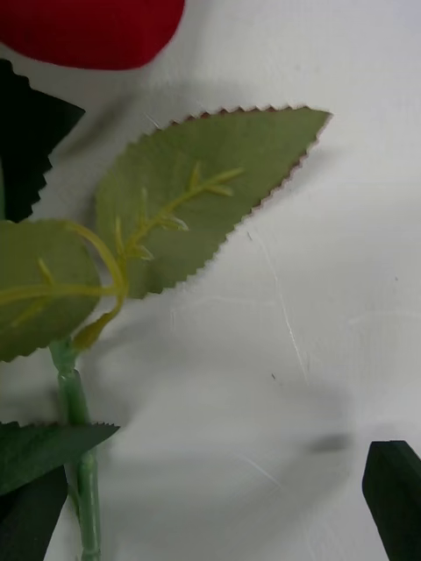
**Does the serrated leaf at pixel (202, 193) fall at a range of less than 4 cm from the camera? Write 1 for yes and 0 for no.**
0

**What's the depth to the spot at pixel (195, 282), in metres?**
About 0.091 m.

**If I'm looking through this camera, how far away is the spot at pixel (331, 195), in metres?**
Approximately 0.088 m.

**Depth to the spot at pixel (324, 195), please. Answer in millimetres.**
88 mm.

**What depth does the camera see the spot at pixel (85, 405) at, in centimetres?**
9.7 cm.

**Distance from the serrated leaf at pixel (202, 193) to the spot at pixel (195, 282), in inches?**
Best guess: 0.9 in.

